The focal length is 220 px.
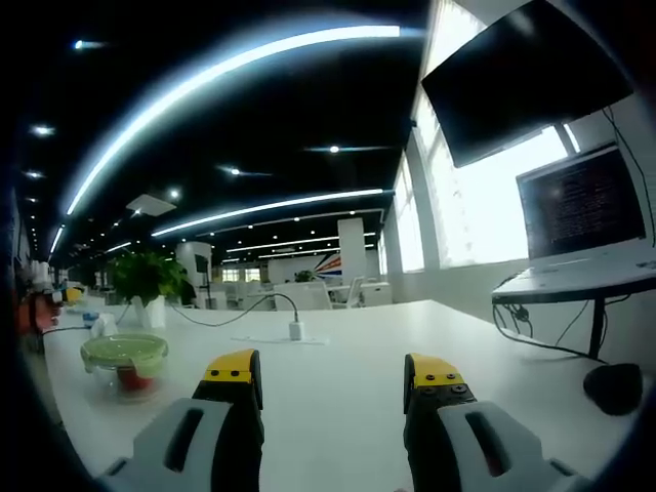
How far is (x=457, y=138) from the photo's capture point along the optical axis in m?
0.47

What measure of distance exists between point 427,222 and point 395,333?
2.01 metres

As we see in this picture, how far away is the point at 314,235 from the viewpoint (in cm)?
540.7

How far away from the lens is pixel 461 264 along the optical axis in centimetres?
154.5

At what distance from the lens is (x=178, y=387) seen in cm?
22.0

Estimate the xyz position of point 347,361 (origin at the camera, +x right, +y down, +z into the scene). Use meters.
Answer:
(0.013, 0.212, 0.390)

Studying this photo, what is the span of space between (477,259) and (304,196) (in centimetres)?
361.5

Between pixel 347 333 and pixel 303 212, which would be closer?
pixel 347 333

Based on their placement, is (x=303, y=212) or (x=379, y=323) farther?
(x=303, y=212)

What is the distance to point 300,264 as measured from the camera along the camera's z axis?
5.19m

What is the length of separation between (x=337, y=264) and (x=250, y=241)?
2.28 meters

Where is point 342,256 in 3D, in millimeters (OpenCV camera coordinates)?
(35, 78, 5269)

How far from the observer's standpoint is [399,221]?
418.4 cm

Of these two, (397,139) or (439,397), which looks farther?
(397,139)

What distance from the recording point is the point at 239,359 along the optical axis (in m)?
0.09

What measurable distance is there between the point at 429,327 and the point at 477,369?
315mm

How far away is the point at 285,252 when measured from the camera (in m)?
5.18
